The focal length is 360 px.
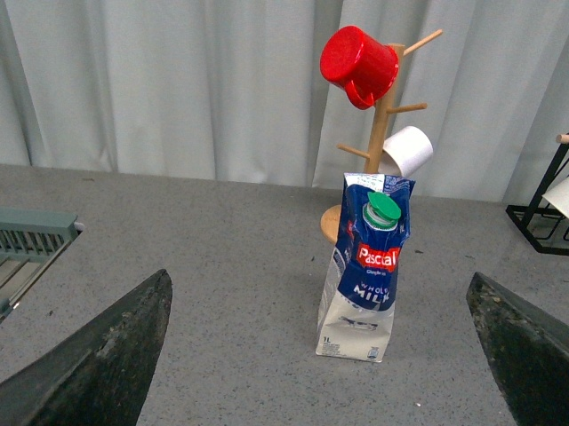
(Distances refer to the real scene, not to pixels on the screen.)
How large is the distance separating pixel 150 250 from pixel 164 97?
11.39 inches

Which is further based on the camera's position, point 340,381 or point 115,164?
point 115,164

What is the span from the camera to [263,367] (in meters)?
0.382

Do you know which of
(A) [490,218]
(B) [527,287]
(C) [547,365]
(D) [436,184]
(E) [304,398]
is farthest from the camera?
(D) [436,184]

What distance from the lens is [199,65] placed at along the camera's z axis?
1.994 feet

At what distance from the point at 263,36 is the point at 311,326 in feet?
1.498

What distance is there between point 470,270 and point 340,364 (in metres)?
0.280

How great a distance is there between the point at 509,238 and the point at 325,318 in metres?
0.439

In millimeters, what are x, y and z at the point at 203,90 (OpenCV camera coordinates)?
(-144, -228, 632)

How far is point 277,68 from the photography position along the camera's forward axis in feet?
1.967

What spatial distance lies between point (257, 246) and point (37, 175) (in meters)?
0.487

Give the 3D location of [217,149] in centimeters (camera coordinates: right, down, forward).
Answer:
(-13.1, -13.7, 70.1)

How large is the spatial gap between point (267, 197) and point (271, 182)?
0.055 meters

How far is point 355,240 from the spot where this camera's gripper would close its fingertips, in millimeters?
207

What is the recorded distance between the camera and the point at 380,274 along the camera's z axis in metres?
0.300

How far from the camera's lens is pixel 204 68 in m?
0.613

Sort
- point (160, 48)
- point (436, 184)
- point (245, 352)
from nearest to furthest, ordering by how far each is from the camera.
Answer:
point (245, 352) < point (160, 48) < point (436, 184)

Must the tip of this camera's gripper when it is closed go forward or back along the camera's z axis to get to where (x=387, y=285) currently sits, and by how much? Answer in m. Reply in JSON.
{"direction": "forward", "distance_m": 0.203}

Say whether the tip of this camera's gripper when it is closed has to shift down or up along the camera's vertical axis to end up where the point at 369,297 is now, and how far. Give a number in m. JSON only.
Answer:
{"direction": "down", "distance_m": 0.051}

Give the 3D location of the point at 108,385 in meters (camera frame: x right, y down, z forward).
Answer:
(-0.035, 0.033, 0.070)

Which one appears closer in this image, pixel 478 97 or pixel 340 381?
pixel 340 381

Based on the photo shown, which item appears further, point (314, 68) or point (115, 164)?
point (115, 164)

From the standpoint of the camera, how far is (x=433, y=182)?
2.330 ft

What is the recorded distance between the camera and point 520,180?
2.330ft

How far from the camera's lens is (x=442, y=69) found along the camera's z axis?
0.578 m

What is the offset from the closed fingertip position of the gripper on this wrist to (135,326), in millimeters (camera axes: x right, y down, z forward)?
(-43, 5, -24)

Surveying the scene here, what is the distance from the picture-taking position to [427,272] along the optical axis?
0.528 m
